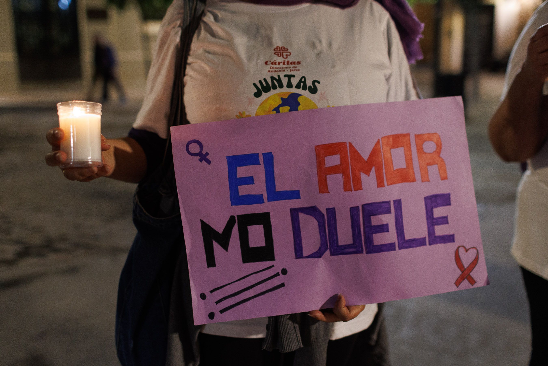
How wide should I open the fingers to get around the white wax candle near (80, 136), in cm? Answer: 5.8
Which is the longer object end to end, the white wax candle near (80, 136) or the pink cardboard sign near (326, 209)? Answer: pink cardboard sign
